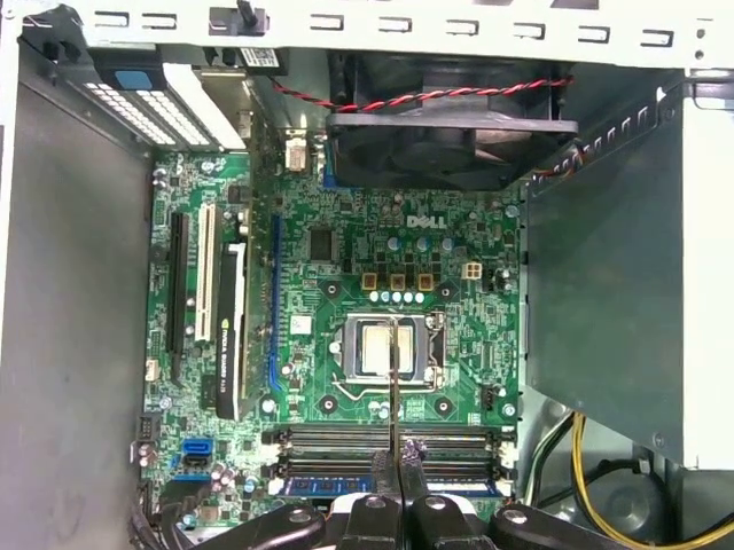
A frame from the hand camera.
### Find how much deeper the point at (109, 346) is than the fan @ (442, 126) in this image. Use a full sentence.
The depth of the point at (109, 346) exceeds that of the fan @ (442, 126) by 0.097 m.

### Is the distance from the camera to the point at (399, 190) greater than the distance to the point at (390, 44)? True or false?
True.

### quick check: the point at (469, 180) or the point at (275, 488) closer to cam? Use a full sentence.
Comparing the point at (469, 180) and the point at (275, 488), the smaller distance from the camera belongs to the point at (469, 180).

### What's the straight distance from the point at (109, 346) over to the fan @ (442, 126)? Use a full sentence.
The point at (109, 346) and the fan @ (442, 126) are 0.219 m apart.

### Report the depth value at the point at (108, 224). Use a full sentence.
In camera coordinates, the point at (108, 224) has a depth of 0.253 m.

